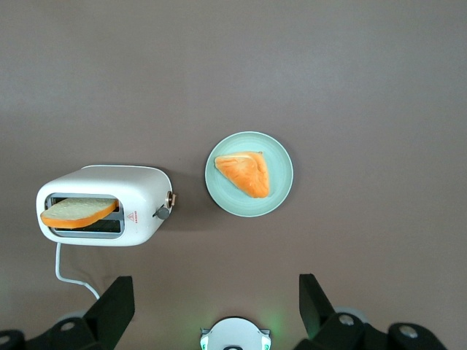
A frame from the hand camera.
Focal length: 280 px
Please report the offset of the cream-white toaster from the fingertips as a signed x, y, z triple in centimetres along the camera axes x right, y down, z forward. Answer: (-17.5, -3.3, 37.5)
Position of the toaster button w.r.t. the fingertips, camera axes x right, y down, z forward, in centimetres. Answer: (-13.4, 2.0, 38.7)
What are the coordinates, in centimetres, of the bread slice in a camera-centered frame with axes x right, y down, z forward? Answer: (-27.9, 6.2, 48.7)
